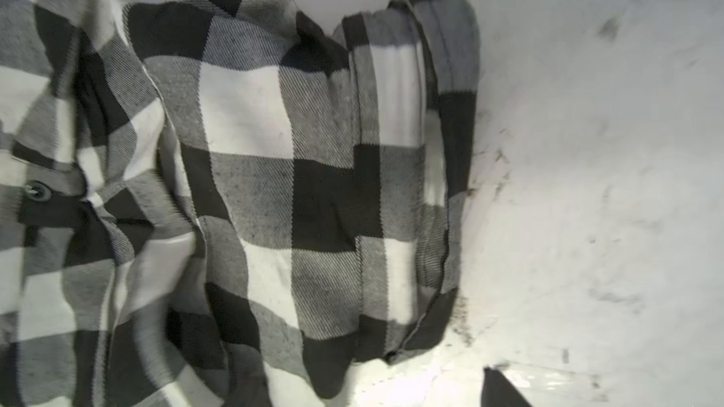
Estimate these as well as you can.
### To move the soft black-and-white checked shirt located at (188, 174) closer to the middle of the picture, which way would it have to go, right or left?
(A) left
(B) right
B

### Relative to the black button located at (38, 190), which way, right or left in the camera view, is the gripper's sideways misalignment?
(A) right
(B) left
A

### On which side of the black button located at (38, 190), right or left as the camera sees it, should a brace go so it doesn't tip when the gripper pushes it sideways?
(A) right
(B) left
B

